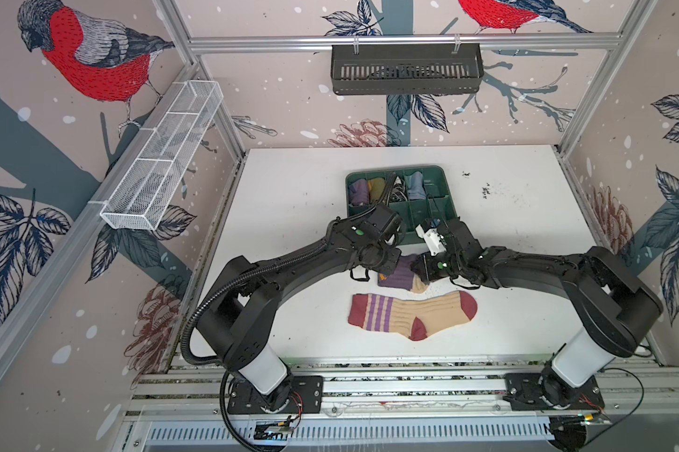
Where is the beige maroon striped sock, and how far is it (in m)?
(416, 318), 0.844 m
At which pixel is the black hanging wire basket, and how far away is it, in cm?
(394, 72), 107.4 cm
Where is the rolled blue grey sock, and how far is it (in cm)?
(416, 191), 102.1 cm
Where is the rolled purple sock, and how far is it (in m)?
(361, 190), 1.023 m
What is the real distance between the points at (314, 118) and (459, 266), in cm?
72.5
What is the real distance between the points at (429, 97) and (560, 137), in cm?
51.6
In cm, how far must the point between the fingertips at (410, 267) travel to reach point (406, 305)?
9.5
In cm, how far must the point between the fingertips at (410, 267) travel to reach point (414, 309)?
10.3
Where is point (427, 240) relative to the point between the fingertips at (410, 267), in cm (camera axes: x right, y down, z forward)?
3.9, -8.2, -5.7
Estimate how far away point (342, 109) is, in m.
1.15
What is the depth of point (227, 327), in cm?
45.2
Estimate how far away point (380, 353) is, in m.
0.81
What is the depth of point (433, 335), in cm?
82.9
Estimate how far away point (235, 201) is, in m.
1.10
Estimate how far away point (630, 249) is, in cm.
94.1
